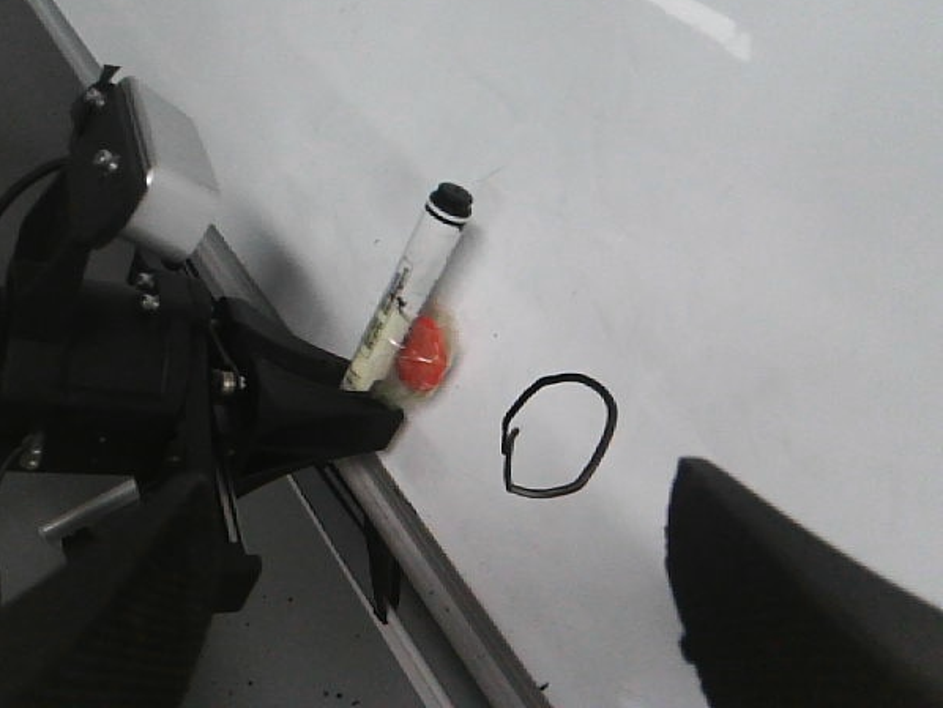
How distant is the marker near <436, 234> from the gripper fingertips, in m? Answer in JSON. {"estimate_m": 0.151}
